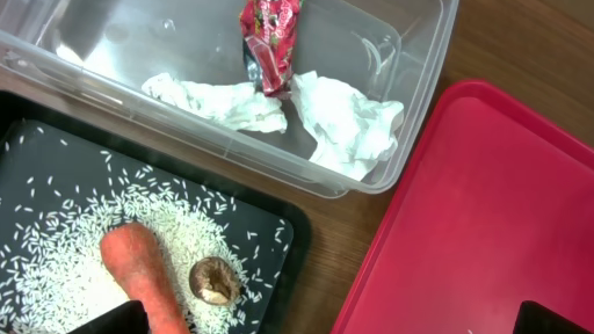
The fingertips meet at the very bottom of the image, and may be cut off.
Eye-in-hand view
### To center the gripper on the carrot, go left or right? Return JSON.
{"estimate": "left"}

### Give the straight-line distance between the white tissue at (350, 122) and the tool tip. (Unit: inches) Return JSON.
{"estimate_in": 9.0}

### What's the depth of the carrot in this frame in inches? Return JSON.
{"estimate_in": 10.9}

